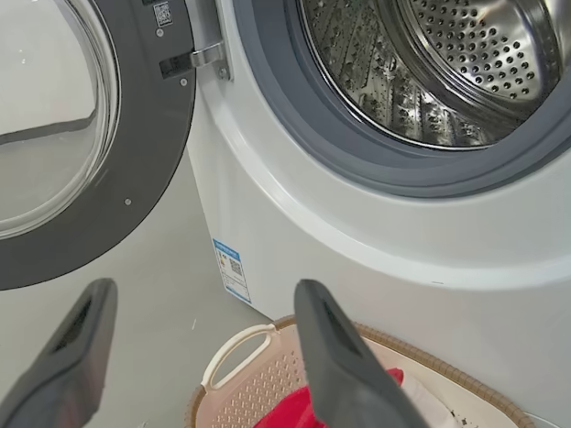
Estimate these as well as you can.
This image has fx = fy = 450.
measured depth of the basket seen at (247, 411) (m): 0.53
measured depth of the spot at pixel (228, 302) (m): 0.82
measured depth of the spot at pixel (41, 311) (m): 0.86
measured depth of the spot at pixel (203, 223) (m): 1.07
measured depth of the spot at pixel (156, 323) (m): 0.79
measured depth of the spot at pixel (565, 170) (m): 0.35
